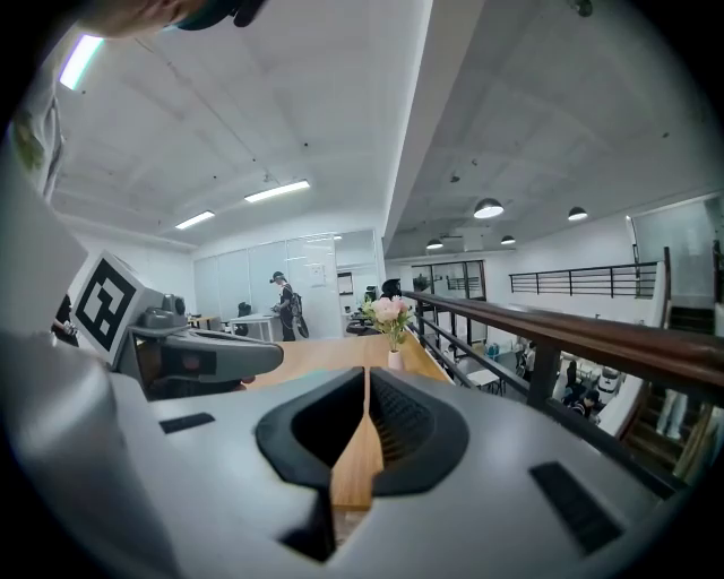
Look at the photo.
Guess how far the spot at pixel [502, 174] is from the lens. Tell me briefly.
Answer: The range from the camera to the spot at pixel [502, 174] is 2810 mm.
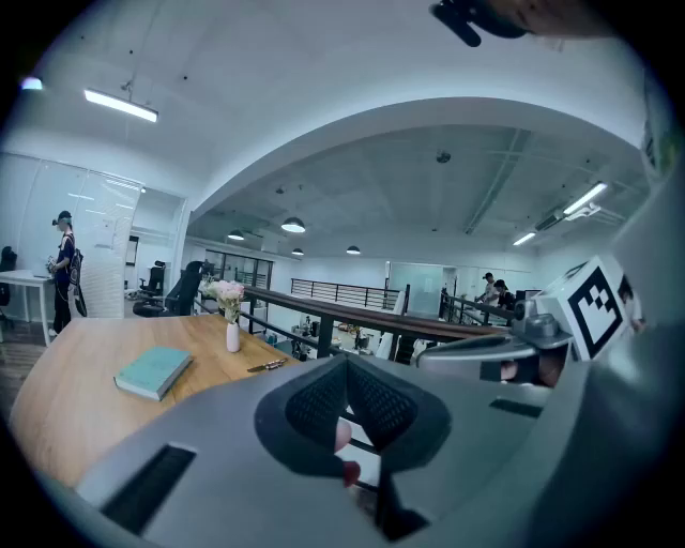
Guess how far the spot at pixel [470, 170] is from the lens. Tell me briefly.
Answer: The range from the camera to the spot at pixel [470, 170] is 2336 mm.
